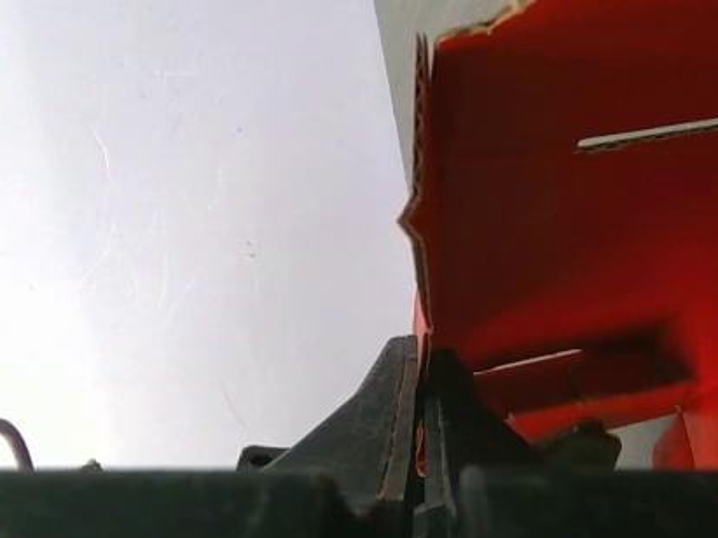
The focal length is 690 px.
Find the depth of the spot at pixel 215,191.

about 729 millimetres

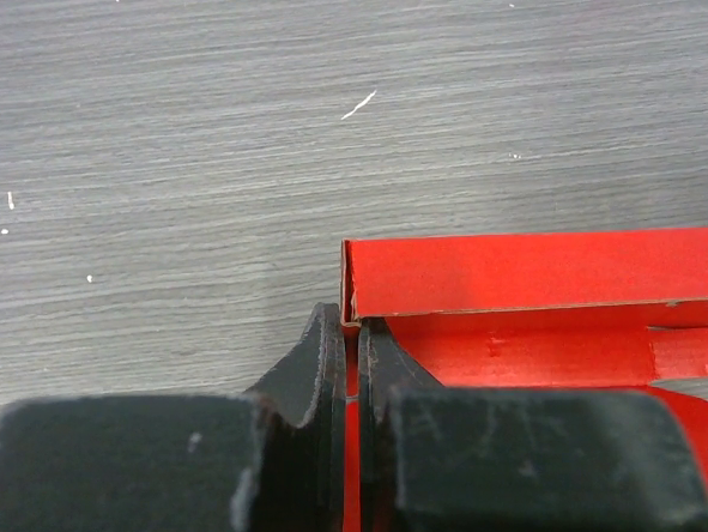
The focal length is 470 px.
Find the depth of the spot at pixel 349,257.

about 121 millimetres

